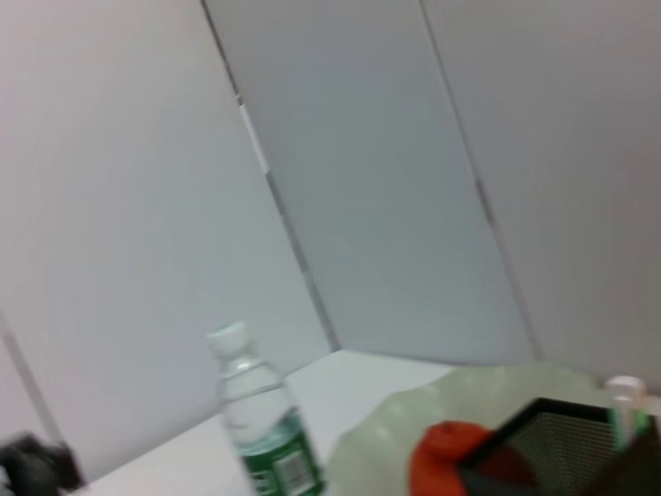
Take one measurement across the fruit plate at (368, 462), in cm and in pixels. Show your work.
Physical span ≈ 21.1 cm
Edges: (327, 477), (567, 368)
Span in pixels = √((567 - 327)² + (477 - 368)²) = 264 px
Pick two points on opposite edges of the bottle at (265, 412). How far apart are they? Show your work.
Physical span ≈ 5.6 cm
Edges: (226, 427), (293, 402)
Span in pixels = √((293 - 226)² + (427 - 402)²) = 72 px
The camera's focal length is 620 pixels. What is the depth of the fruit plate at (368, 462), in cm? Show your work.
Distance = focal length × physical span / span in pixels = 620 × 21.1 / 264 = 49.6 cm
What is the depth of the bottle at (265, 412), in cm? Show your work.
Distance = focal length × physical span / span in pixels = 620 × 5.6 / 72 = 48.2 cm
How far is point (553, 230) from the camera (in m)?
0.563
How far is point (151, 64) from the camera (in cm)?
87.9
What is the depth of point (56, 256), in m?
0.815
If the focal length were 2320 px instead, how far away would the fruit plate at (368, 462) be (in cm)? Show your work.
Distance = focal length × physical span / span in pixels = 2320 × 21.1 / 264 = 185.4 cm
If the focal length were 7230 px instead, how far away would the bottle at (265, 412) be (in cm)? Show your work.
Distance = focal length × physical span / span in pixels = 7230 × 5.6 / 72 = 562.3 cm
